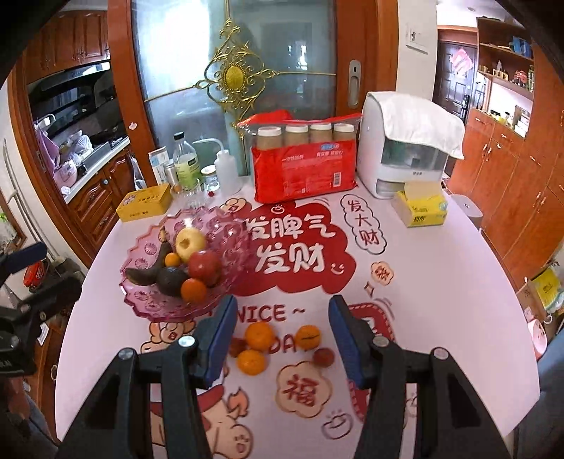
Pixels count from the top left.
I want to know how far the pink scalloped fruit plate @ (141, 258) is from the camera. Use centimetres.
38.7
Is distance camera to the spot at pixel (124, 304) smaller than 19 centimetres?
no
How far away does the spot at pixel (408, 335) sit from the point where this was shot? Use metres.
0.303
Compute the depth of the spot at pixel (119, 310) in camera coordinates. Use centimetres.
35.0
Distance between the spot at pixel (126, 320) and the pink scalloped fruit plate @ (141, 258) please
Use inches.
5.5
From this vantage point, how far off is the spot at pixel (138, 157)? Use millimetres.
585
